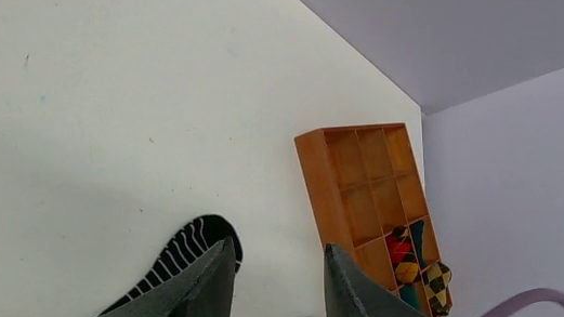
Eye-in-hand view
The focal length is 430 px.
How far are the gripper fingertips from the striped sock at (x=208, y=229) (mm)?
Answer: My estimate: 326 millimetres.
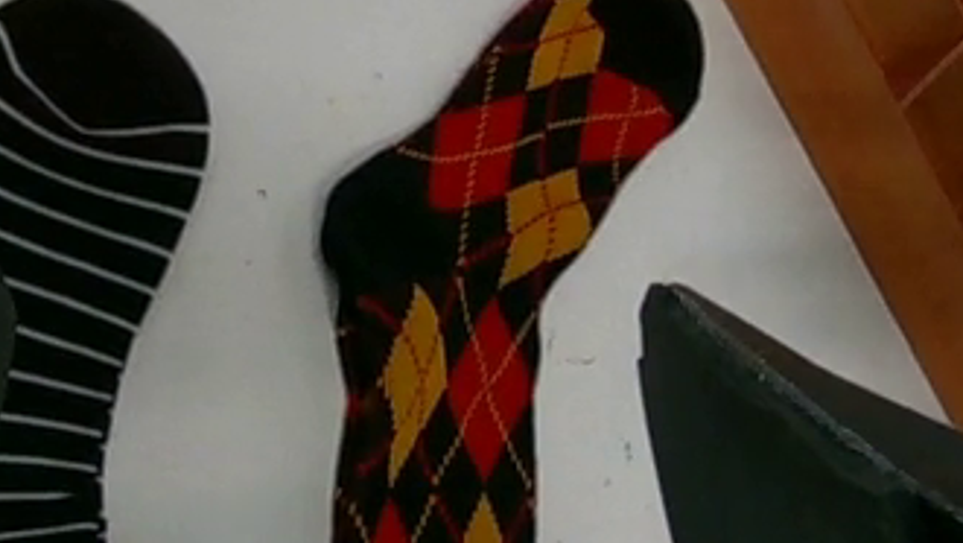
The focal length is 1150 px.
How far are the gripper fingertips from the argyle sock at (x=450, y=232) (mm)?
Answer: My estimate: 237 millimetres.
